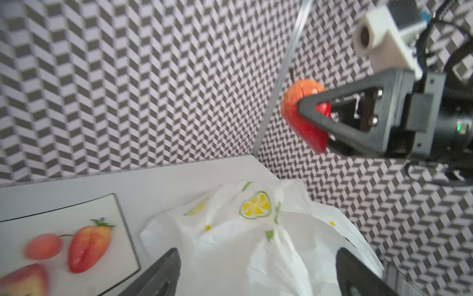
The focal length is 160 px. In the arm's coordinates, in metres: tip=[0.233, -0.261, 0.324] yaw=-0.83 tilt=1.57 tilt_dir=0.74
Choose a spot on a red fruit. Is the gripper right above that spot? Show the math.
Red fruit: pixel (303, 88)
Where the gripper would land: below the picture
Gap right in the picture ~ 0.024 m
Gap up in the picture ~ 0.111 m
Picture right, in the arm's axes = (cos(yaw), sin(yaw)) = (cos(-0.83), sin(-0.83)) = (0.675, -0.738)
Picture up, in the arm's axes = (-sin(yaw), cos(yaw)) = (0.738, 0.675)
Move = gap right * picture right + gap up * picture up = 0.024 * (0.675, -0.738) + 0.111 * (0.738, 0.675) = (0.098, 0.057) m
Target = tip + move = (0.233, -0.261) + (0.098, 0.057) = (0.331, -0.204) m
Distance to move = sqrt(0.098**2 + 0.057**2) = 0.113 m
Lined up (within 0.02 m)? 0.113 >= 0.02, so no
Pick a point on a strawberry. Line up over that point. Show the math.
Strawberry: pixel (91, 241)
Where the gripper would land: below the picture
Gap right in the picture ~ -0.226 m
Gap up in the picture ~ 0.153 m
Picture right, in the arm's axes = (cos(yaw), sin(yaw)) = (cos(-0.83), sin(-0.83)) = (0.675, -0.738)
Picture up, in the arm's axes = (-sin(yaw), cos(yaw)) = (0.738, 0.675)
Move = gap right * picture right + gap up * picture up = -0.226 * (0.675, -0.738) + 0.153 * (0.738, 0.675) = (-0.040, 0.270) m
Target = tip + move = (0.233, -0.261) + (-0.040, 0.270) = (0.193, 0.009) m
Distance to move = sqrt((-0.040)**2 + 0.270**2) = 0.273 m
Lined up already (within 0.02 m)? 0.273 >= 0.02, so no
